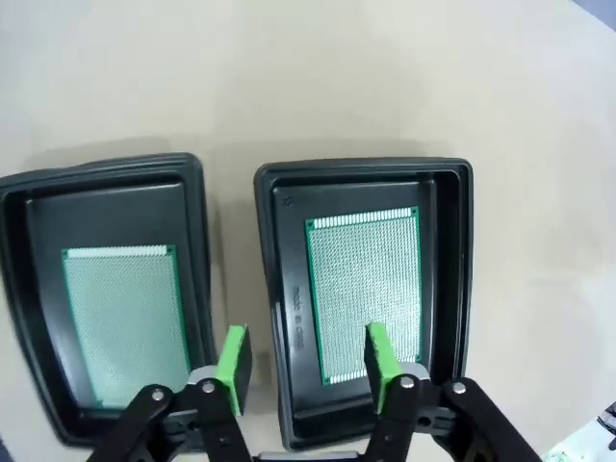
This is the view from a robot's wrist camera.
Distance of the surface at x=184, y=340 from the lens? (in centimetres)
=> 21.0 cm
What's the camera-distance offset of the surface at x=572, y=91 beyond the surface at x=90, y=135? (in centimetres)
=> 7.9 cm
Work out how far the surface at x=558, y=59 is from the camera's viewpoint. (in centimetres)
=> 25.1 cm
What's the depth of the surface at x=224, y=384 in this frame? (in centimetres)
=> 11.7 cm
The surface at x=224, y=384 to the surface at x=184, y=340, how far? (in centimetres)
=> 10.7 cm
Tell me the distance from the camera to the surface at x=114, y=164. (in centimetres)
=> 15.9 cm
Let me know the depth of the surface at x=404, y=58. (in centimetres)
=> 21.7 cm
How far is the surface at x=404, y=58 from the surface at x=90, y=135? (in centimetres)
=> 21.7 cm
